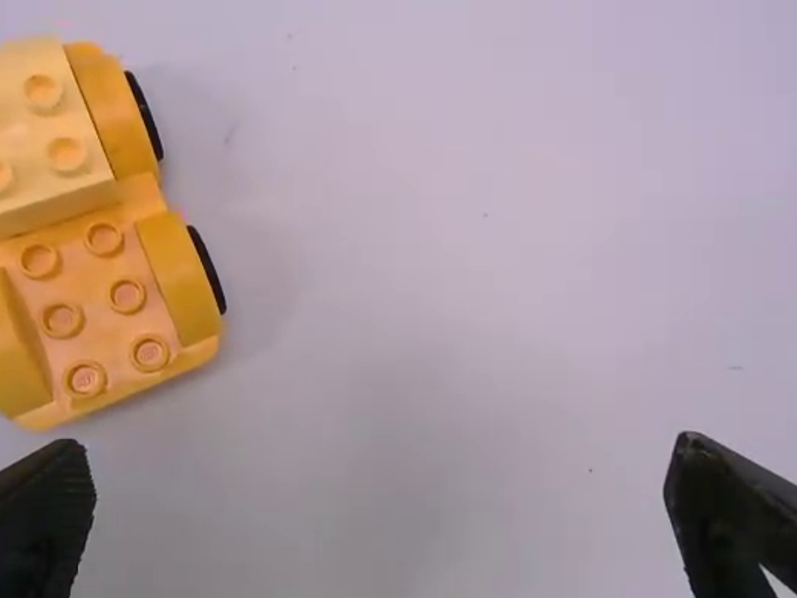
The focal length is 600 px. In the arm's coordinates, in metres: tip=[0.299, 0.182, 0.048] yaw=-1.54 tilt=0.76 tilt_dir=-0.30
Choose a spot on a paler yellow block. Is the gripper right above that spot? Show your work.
Paler yellow block: pixel (17, 133)
Going straight down, the gripper lands at: (293, 442)
Offset right in the image: about -0.071 m
Offset up in the image: about 0.070 m
Image right, in the arm's axes = (cos(yaw), sin(yaw)) = (cos(-1.54), sin(-1.54)) = (0.031, -1.000)
Image up, in the arm's axes = (-sin(yaw), cos(yaw)) = (1.000, 0.031)
Move = offset right * image right + offset up * image up = -0.071 * (0.031, -1.000) + 0.070 * (1.000, 0.031) = (0.068, 0.073) m
New position = tip + move = (0.299, 0.182) + (0.068, 0.073) = (0.367, 0.255) m
Distance to move = sqrt(0.068^2 + 0.073^2) = 0.100 m
Lined up (within 0.02 m)? 0.100 >= 0.02, so no
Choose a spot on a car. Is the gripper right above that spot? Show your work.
Car: pixel (68, 245)
Going straight down, the gripper lands at: (293, 442)
Offset right in the image: about -0.062 m
Offset up in the image: about 0.049 m
Image right, in the arm's axes = (cos(yaw), sin(yaw)) = (cos(-1.54), sin(-1.54)) = (0.031, -1.000)
Image up, in the arm's axes = (-sin(yaw), cos(yaw)) = (1.000, 0.031)
Move = offset right * image right + offset up * image up = -0.062 * (0.031, -1.000) + 0.049 * (1.000, 0.031) = (0.047, 0.064) m
New position = tip + move = (0.299, 0.182) + (0.047, 0.064) = (0.346, 0.246) m
Distance to move = sqrt(0.047^2 + 0.064^2) = 0.079 m
Lined up (within 0.02 m)? 0.079 >= 0.02, so no
